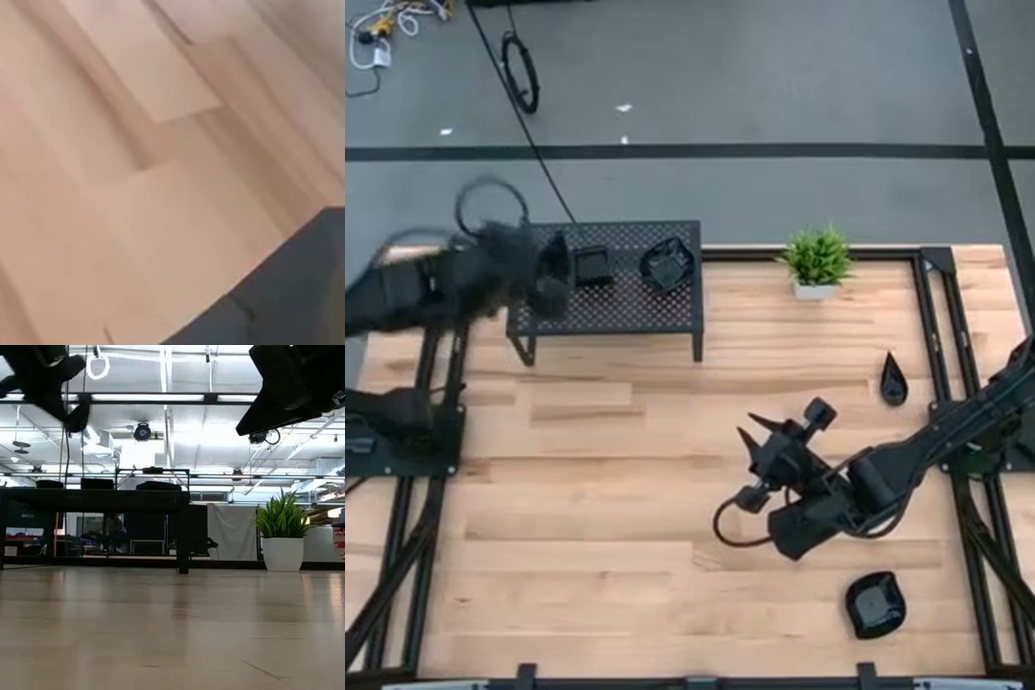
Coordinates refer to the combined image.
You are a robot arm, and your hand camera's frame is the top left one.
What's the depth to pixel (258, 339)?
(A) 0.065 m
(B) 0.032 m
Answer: A
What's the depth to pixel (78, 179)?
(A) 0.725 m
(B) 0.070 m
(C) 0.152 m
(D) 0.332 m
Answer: D
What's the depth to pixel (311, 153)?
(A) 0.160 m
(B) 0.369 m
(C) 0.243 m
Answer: B
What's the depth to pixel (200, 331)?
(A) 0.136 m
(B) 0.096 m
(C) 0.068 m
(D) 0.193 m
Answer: C
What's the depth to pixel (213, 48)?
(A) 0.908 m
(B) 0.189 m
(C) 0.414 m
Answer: C
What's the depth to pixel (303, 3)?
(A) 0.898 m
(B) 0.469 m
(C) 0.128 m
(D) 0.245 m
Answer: B
